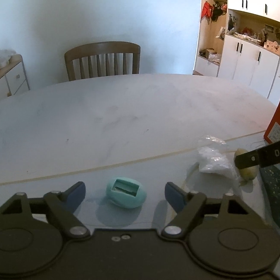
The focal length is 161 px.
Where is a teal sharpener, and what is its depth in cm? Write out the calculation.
Location: (126, 195)
Opposite edges: (106, 188), (146, 197)
Span in the image = √((146 - 106)² + (197 - 188)²) = 41 px
Real span ≈ 3.9 cm
Distance = focal length × real span / span in the image = 161 × 3.9 / 41 = 15.3 cm
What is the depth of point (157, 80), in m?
0.392
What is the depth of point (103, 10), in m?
0.718
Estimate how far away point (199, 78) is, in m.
0.430
